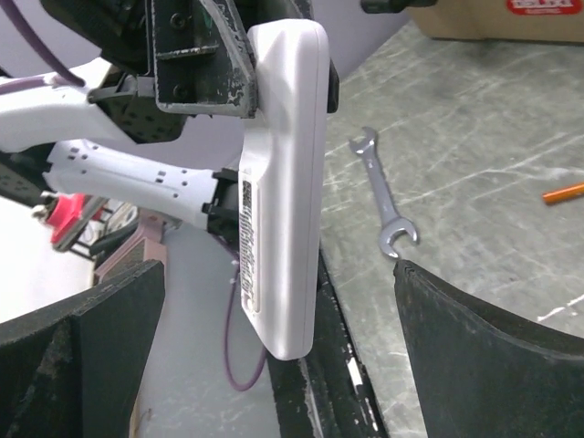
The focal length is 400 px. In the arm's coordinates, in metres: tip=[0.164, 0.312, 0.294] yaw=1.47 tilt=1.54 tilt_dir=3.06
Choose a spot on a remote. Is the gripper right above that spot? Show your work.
Remote: at (286, 182)
Where the gripper would land: (277, 266)
Gap right in the image ~ 0.021 m
Gap up in the image ~ 0.016 m
Image right, in the arm's axes = (cos(yaw), sin(yaw)) = (cos(1.47), sin(1.47)) = (0.101, 0.995)
Image up, in the arm's axes = (-sin(yaw), cos(yaw)) = (-0.995, 0.101)
Move = gap right * image right + gap up * image up = 0.021 * (0.101, 0.995) + 0.016 * (-0.995, 0.101) = (-0.014, 0.023) m
New position = tip + move = (0.164, 0.312) + (-0.014, 0.023) = (0.150, 0.335) m
Distance to move = sqrt((-0.014)**2 + 0.023**2) = 0.027 m
Lined up (within 0.02 m)? 0.027 >= 0.02, so no
